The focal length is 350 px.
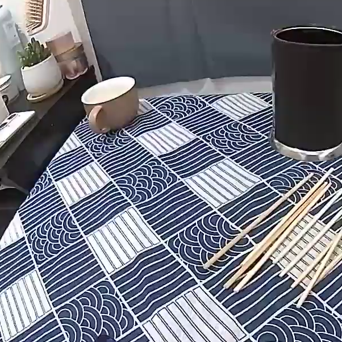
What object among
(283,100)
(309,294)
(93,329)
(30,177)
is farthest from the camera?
(30,177)

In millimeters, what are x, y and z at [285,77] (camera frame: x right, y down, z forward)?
(135, -120, 409)

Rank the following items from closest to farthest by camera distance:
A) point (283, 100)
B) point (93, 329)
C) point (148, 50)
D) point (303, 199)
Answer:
point (93, 329) < point (303, 199) < point (283, 100) < point (148, 50)

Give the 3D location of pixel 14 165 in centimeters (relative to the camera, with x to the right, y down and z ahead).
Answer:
(-25.7, -1.9, 53.2)

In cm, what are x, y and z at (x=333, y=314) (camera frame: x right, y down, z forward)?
(14.4, 12.8, 27.0)

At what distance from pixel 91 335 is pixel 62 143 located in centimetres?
41.3

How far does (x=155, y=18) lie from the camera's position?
65.6 cm

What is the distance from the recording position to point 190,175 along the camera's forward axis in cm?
47.3

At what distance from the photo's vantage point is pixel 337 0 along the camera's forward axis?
534mm

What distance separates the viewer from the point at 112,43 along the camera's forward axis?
2.338 ft

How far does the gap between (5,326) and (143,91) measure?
558 millimetres

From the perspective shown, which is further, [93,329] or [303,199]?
[303,199]

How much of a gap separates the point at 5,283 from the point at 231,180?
1.067 ft

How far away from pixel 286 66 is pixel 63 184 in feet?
1.189

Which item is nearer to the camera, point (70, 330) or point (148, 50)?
point (70, 330)

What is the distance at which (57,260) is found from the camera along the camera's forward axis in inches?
15.98

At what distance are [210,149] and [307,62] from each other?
0.643 feet

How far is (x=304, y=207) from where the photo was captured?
1.239ft

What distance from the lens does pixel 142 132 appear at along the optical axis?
0.593 m

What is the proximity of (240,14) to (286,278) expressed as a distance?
500 mm

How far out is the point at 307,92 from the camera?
15.71 inches

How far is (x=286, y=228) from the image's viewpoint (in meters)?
0.360
